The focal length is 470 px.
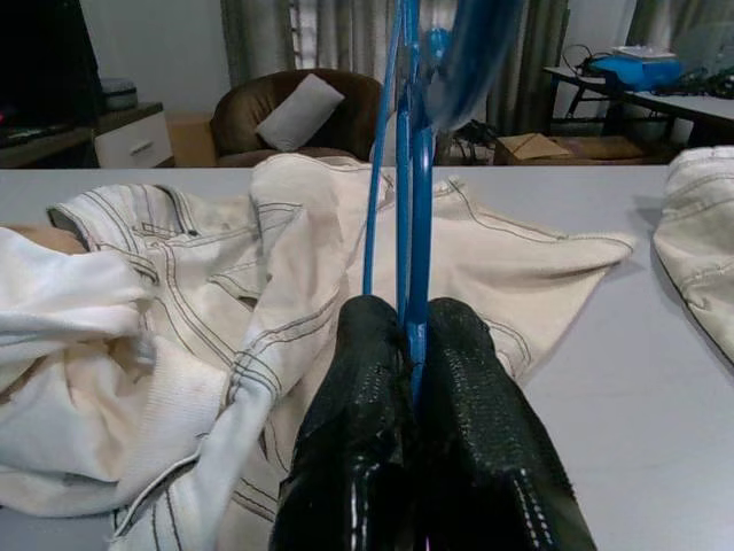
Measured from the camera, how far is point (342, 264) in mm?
354

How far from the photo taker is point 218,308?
1.083 feet

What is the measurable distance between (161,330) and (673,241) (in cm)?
44.0

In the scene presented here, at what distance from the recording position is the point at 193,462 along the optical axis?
0.18 metres

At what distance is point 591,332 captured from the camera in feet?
1.06

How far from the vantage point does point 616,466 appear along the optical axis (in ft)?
0.74

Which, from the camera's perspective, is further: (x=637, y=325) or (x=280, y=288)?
(x=637, y=325)

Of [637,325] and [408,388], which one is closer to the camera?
[408,388]

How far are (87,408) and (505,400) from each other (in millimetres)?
184

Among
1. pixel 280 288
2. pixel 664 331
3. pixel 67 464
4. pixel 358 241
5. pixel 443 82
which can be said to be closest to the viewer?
pixel 443 82

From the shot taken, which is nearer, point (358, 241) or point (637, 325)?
point (637, 325)

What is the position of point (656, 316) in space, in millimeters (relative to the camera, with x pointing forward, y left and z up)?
(339, -211, -30)

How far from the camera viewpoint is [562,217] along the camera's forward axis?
1.644 feet

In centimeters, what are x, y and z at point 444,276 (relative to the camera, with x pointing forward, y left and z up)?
(35.2, -5.9, -0.1)

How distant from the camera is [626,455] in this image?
23.1 cm

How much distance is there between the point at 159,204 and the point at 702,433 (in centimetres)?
39.4

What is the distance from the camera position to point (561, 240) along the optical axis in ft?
1.44

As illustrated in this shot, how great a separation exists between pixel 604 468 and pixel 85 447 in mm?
231

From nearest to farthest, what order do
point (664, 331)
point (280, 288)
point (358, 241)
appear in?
point (280, 288) < point (664, 331) < point (358, 241)

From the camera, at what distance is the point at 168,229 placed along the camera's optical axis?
36.9 centimetres

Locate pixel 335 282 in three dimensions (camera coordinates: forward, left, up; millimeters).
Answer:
(322, 21, -5)

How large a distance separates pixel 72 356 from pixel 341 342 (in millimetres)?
160

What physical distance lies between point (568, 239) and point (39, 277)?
0.41 meters
